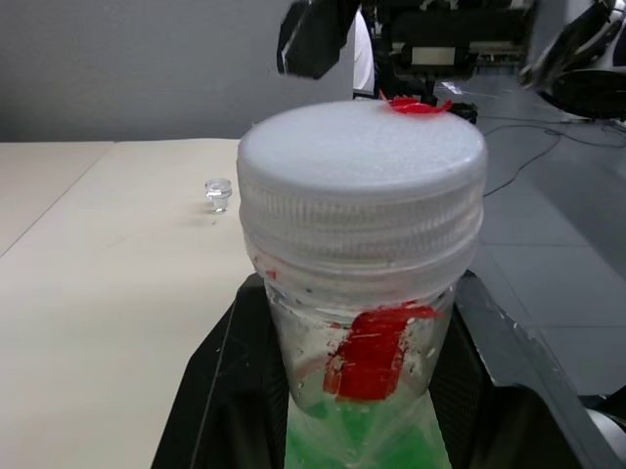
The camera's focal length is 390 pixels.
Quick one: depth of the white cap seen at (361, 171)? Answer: Around 53 mm
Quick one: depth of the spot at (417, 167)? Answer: Around 54 mm
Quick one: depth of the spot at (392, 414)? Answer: Around 70 mm
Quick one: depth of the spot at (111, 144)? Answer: Around 614 mm
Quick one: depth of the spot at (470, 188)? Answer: Around 55 mm
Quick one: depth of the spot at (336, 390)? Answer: Around 66 mm
